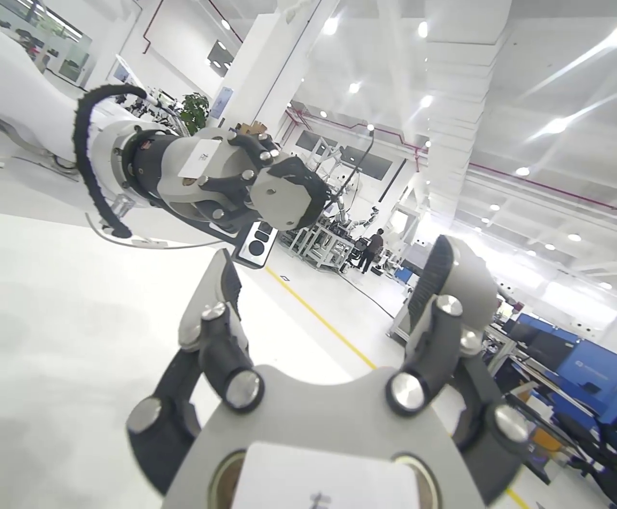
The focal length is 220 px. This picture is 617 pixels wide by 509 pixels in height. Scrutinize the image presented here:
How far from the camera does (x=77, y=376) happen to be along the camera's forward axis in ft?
0.864

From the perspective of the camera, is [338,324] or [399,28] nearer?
[338,324]

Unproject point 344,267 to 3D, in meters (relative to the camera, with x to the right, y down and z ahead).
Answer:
(0.442, 0.757, 5.521)

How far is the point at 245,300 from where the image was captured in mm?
631

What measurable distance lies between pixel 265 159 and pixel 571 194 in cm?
765.8

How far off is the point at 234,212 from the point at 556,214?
8115mm

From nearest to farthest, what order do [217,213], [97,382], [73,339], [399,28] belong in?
[217,213] → [97,382] → [73,339] → [399,28]

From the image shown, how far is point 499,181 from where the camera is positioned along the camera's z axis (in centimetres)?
610.4

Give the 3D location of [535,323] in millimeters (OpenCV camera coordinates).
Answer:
(2863, 1169, 2955)

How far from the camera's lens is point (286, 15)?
479.6 centimetres

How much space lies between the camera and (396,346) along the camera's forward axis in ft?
9.724

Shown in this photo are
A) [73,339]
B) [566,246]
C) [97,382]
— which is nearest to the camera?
[97,382]

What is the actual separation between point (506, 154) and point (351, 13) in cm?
512.8

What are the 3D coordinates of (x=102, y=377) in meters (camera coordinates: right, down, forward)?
(-0.291, 0.180, 0.278)

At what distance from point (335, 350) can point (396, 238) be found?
18.550 ft

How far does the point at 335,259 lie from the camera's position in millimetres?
5031

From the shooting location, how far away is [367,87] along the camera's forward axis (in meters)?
6.225

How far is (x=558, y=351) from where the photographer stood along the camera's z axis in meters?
2.213

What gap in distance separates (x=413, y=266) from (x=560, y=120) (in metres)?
4.570

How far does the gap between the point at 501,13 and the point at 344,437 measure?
592.7 cm

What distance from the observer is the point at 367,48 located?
5397mm

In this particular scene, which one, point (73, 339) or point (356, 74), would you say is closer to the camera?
point (73, 339)

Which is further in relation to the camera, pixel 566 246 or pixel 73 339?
pixel 566 246
